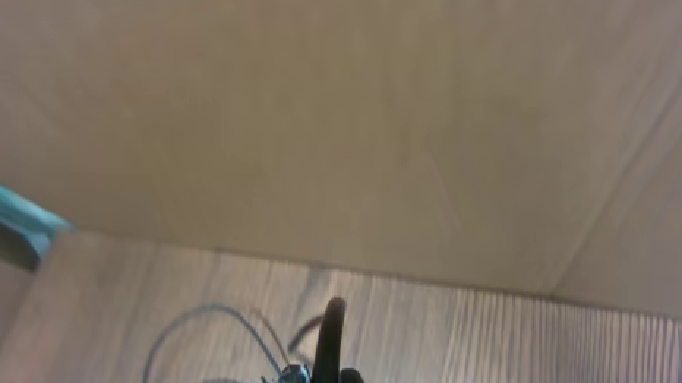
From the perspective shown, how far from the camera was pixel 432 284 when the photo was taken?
20.19 inches

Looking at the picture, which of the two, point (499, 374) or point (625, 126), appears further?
point (499, 374)

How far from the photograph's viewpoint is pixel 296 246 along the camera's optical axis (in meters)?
0.498

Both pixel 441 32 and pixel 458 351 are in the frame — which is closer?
pixel 441 32

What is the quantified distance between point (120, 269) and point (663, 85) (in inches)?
23.63

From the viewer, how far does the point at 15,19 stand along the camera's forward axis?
246mm

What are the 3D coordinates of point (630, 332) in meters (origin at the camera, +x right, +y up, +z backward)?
(0.278, -0.136, -0.452)

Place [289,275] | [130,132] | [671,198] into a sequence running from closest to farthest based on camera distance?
[671,198] → [130,132] → [289,275]

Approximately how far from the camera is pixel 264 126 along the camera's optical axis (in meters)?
0.291

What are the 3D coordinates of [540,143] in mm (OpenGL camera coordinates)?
(103, 24, -248)

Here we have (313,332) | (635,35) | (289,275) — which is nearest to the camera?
(635,35)

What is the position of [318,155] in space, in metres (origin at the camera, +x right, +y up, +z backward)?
(-0.015, 0.023, -0.311)

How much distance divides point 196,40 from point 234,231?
29.7 centimetres

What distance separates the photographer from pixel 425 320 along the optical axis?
19.55 inches

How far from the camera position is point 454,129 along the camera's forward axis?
0.822 ft

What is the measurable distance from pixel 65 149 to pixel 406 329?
0.365 meters

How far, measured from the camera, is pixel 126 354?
1.797 ft

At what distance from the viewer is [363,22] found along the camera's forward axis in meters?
0.197

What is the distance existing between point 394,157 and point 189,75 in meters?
0.126

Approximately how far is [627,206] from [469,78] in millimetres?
151

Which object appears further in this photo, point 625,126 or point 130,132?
point 130,132

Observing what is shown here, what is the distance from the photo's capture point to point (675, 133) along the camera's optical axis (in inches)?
8.63

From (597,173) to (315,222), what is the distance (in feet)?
0.756
